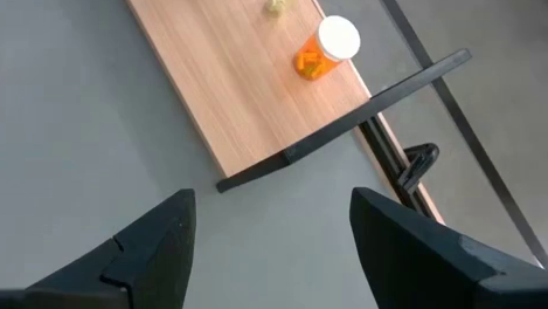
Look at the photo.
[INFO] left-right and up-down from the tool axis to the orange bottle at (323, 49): right: 6 cm and up: 1 cm
